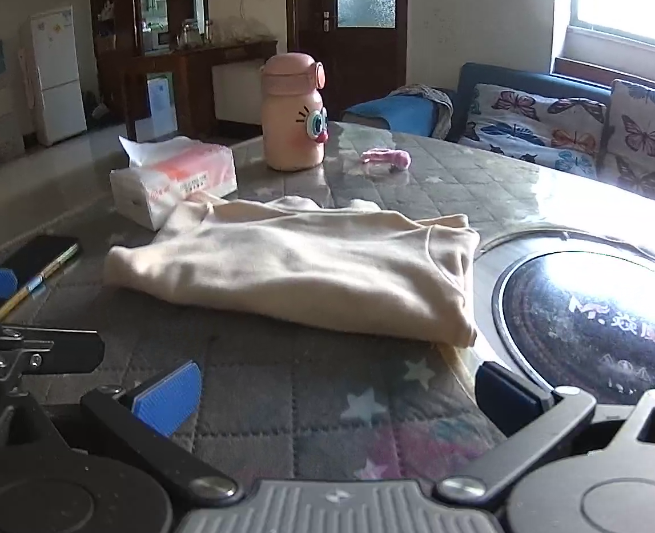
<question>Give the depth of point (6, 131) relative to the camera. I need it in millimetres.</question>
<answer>3416 millimetres</answer>
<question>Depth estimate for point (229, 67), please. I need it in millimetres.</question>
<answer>2913 millimetres</answer>
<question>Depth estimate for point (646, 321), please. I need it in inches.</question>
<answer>11.0 inches</answer>
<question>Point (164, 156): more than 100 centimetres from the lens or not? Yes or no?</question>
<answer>no</answer>
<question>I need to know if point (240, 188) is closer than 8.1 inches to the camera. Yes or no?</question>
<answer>no</answer>
